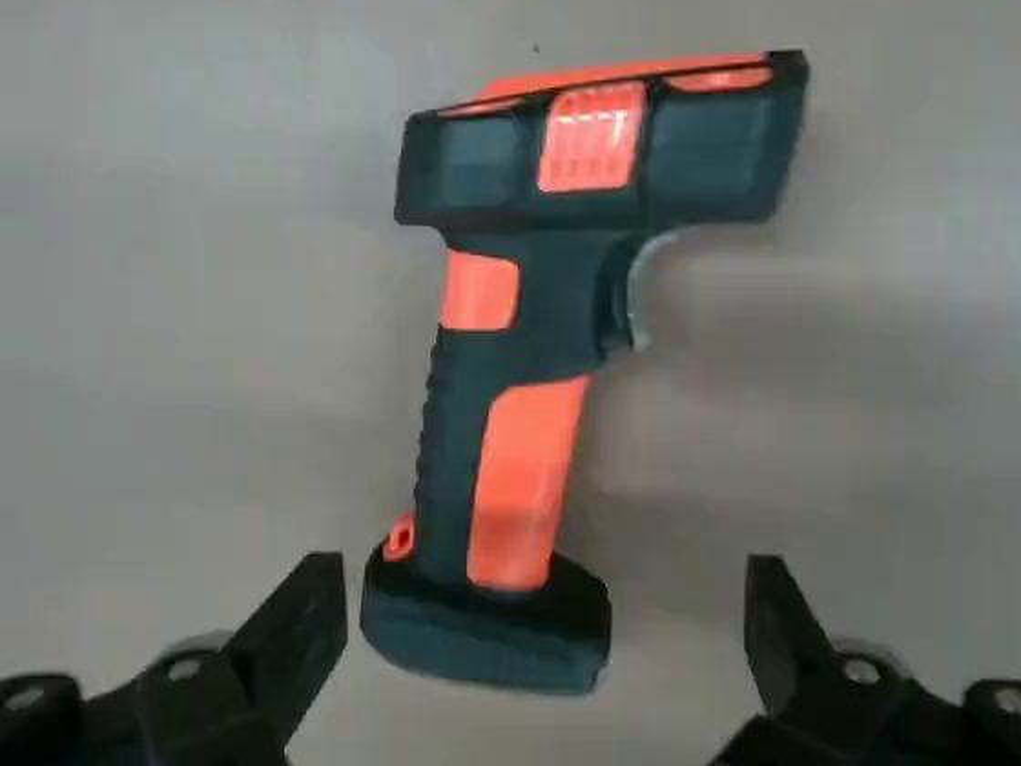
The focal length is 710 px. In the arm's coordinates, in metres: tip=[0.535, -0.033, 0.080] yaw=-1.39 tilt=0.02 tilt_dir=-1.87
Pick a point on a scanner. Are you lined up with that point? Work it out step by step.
Scanner: at (529, 347)
Going straight down, the gripper lands at: (556, 507)
Error right in the picture: about -0.006 m
Error up in the picture: about 0.045 m
Picture right, in the arm's axes = (cos(yaw), sin(yaw)) = (cos(-1.39), sin(-1.39)) = (0.180, -0.984)
Picture up, in the arm's axes = (-sin(yaw), cos(yaw)) = (0.984, 0.180)
Move = error right * picture right + error up * picture up = -0.006 * (0.180, -0.984) + 0.045 * (0.984, 0.180) = (0.043, 0.014) m
Target = tip + move = (0.535, -0.033) + (0.043, 0.014) = (0.578, -0.019) m
Distance to move = sqrt(0.043^2 + 0.014^2) = 0.045 m
Lined up (within 0.02 m)? 0.045 >= 0.02, so no
